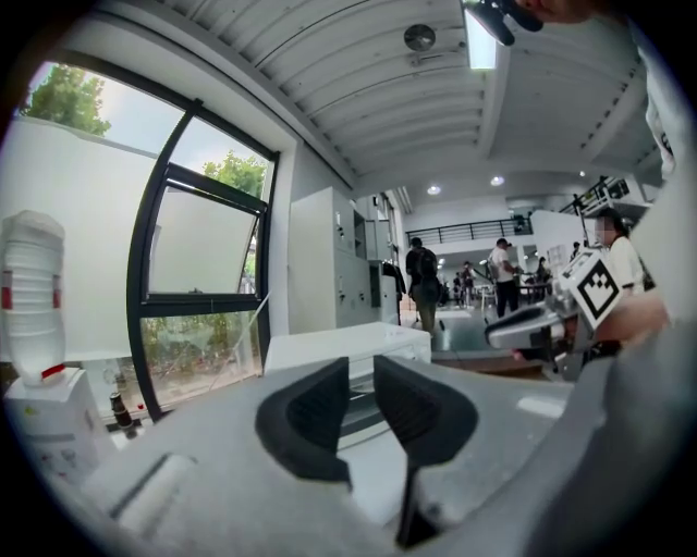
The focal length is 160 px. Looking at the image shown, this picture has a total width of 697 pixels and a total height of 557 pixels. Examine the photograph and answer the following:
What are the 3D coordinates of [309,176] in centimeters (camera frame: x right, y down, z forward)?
(-46.2, -101.1, 144.9)

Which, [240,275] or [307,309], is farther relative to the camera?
[240,275]

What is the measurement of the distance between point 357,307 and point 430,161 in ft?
6.70

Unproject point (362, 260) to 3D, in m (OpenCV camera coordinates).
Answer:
(0.049, -0.150, 1.388)

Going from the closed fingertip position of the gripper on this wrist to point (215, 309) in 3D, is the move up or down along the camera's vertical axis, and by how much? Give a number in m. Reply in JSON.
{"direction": "down", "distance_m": 0.154}

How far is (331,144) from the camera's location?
1626mm

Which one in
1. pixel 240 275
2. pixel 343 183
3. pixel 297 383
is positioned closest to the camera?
pixel 297 383

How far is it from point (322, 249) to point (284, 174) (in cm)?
91.6

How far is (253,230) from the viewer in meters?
1.28

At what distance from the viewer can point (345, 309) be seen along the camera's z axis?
106.1 cm

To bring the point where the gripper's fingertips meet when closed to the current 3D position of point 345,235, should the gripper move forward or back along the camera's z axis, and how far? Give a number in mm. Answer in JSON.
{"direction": "forward", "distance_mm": 1042}

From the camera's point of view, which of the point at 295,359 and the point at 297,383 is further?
the point at 295,359

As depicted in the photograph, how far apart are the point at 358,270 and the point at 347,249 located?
217mm

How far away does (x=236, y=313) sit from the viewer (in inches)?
42.49

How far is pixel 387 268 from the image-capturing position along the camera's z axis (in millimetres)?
3277

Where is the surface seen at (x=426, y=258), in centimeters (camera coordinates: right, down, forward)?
(101.4, -28.8, 227.0)

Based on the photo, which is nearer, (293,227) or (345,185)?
(293,227)

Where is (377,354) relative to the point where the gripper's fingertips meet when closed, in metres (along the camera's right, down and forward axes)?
(0.039, 0.119, 0.241)

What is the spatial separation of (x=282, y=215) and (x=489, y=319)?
12.361 feet

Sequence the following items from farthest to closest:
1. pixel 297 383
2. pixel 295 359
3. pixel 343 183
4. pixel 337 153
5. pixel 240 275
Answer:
pixel 343 183 → pixel 337 153 → pixel 240 275 → pixel 295 359 → pixel 297 383

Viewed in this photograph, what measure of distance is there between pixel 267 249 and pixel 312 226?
48.9 centimetres

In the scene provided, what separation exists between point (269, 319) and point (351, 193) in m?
2.05

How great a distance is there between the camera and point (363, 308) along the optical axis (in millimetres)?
1316

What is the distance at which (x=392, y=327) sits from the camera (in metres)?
0.53

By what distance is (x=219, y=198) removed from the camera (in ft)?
3.10

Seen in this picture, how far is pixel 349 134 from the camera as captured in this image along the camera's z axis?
1498 millimetres

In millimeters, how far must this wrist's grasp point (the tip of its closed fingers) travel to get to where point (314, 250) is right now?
1015
